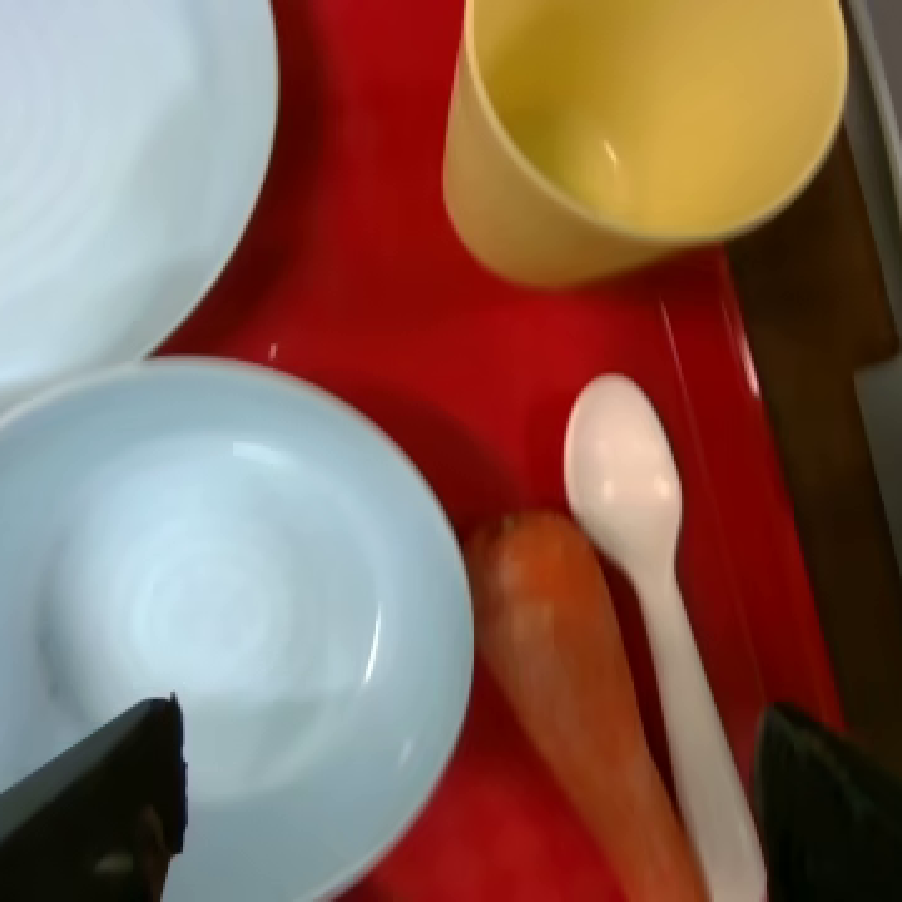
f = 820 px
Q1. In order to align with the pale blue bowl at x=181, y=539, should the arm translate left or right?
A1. left

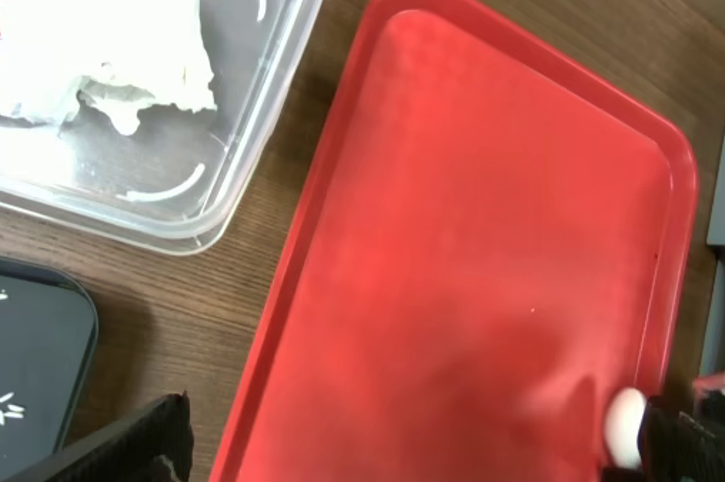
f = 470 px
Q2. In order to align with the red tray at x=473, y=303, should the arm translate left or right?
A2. right

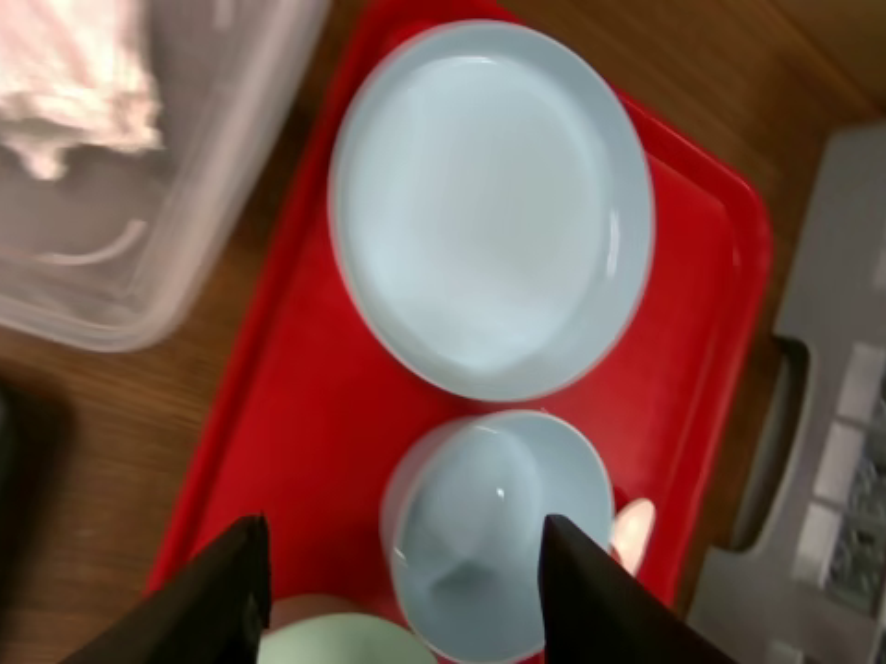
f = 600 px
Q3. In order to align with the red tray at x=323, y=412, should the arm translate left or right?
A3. left

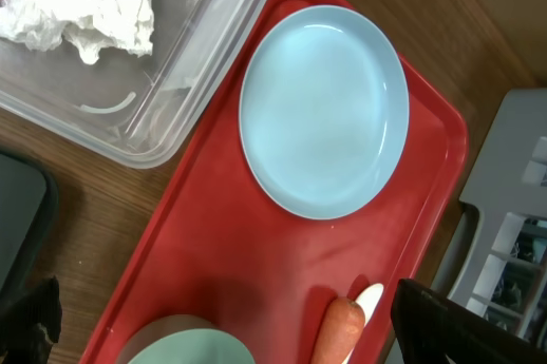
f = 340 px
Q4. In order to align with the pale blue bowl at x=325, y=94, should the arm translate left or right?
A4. right

